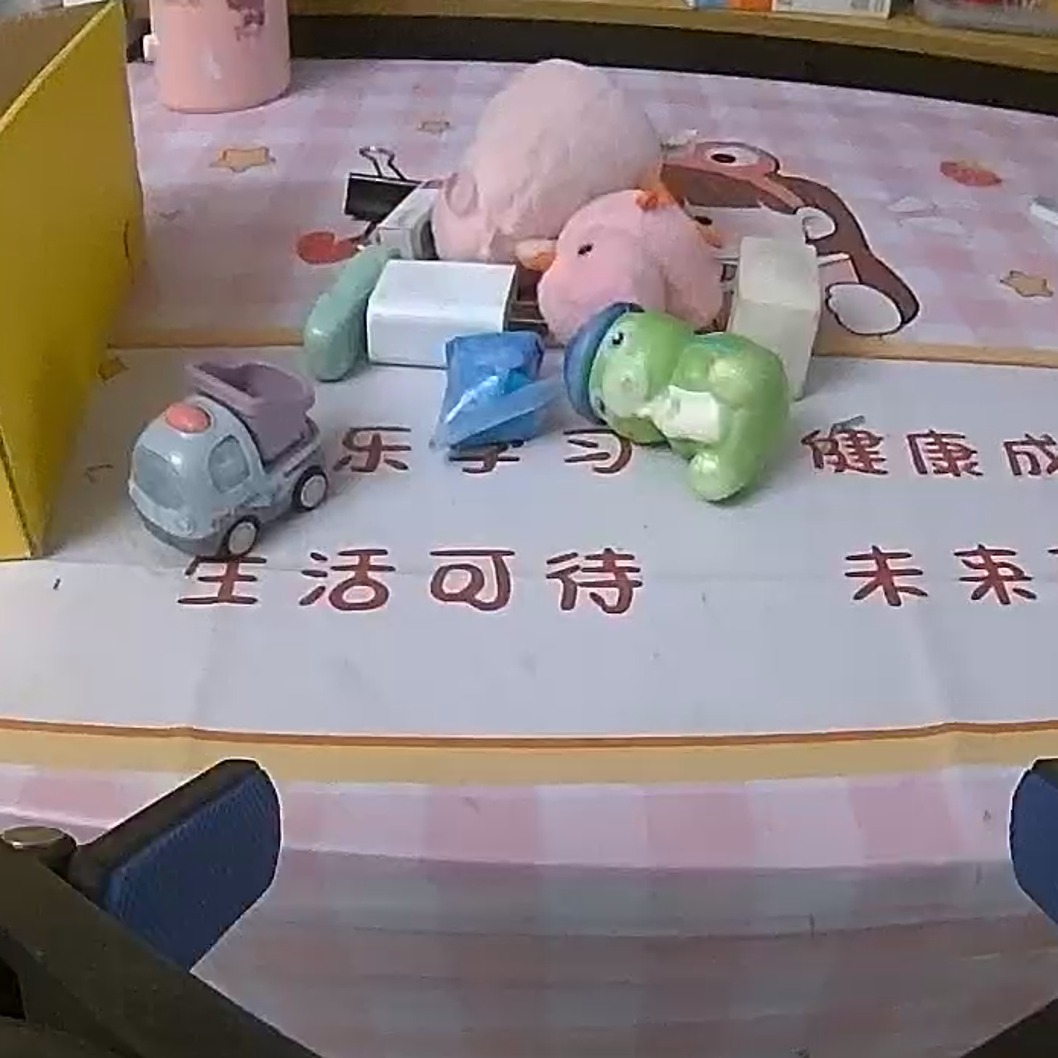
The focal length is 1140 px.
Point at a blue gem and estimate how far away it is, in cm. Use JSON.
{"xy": [489, 388], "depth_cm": 37.3}
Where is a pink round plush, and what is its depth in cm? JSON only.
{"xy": [545, 148], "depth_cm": 43.4}
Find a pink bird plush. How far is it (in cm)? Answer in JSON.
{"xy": [634, 247], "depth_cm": 41.3}
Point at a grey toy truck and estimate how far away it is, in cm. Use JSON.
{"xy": [230, 475], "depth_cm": 31.9}
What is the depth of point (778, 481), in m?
0.385
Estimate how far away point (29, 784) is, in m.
0.259
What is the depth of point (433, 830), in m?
0.266
